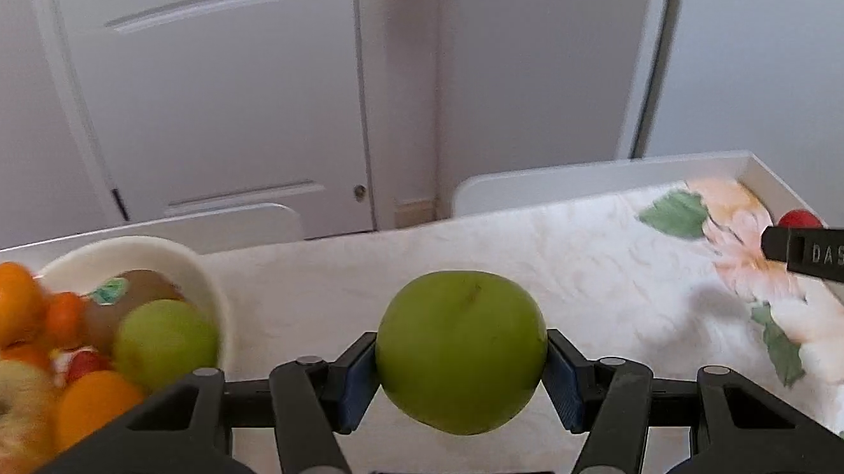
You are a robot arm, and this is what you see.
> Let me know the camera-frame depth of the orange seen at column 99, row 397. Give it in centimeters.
14.6 centimeters from the camera.
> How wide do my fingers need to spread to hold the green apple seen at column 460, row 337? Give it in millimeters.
47 millimeters wide.
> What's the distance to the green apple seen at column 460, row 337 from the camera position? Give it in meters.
I'd estimate 0.119 meters.
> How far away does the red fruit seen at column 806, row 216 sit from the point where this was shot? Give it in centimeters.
20.1 centimeters from the camera.
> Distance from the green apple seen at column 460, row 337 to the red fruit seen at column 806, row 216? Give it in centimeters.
approx 20.0 centimeters
